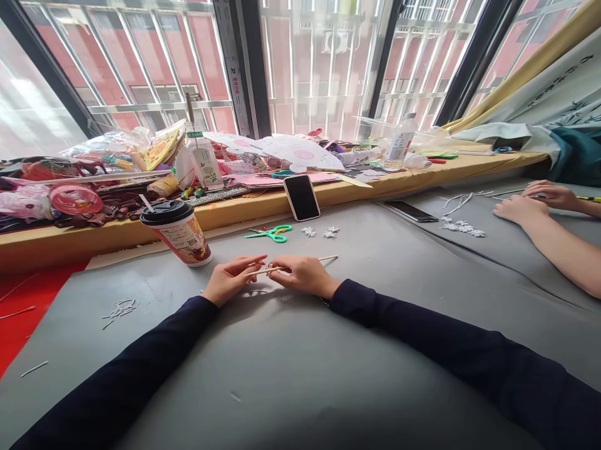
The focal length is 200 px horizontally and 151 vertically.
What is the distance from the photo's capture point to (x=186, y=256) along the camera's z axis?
0.378m

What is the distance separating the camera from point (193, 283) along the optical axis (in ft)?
1.241

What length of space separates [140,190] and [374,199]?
2.543 ft

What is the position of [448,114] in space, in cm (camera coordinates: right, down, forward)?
(93.9, -93.4, 143.9)

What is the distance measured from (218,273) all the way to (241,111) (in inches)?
40.62

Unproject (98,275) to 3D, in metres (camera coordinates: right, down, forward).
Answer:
(-0.465, 0.155, 0.397)

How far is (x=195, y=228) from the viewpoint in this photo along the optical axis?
1.169 ft

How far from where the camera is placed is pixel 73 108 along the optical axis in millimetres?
646

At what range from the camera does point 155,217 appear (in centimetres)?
31.3

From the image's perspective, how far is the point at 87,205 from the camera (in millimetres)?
479

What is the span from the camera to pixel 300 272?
0.304 m

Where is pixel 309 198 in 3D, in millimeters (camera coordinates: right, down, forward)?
(23, -98, 576)

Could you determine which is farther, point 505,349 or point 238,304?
point 238,304

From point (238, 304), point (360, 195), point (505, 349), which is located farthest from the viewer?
point (360, 195)

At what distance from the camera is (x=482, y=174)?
0.905 meters

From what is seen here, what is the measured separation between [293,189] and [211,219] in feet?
0.809

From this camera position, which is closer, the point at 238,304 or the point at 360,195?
the point at 238,304

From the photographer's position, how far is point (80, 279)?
1.239 feet

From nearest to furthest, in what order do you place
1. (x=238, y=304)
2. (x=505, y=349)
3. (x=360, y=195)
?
(x=505, y=349)
(x=238, y=304)
(x=360, y=195)

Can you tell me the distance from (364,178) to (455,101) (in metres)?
1.297

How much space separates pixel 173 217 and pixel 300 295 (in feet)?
0.934

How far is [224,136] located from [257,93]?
0.334 metres
